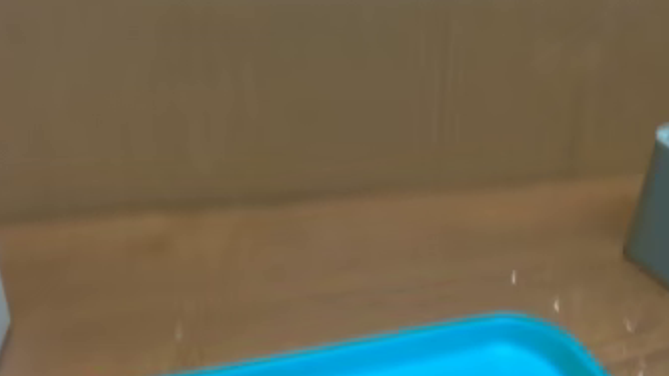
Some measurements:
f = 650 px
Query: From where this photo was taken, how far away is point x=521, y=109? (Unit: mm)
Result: 623
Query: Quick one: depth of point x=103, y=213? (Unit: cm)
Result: 61.4
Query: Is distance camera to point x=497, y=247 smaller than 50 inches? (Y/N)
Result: Y
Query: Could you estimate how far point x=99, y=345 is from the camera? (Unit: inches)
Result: 17.3
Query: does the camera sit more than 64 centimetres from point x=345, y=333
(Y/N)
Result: N
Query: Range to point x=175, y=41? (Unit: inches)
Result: 22.1
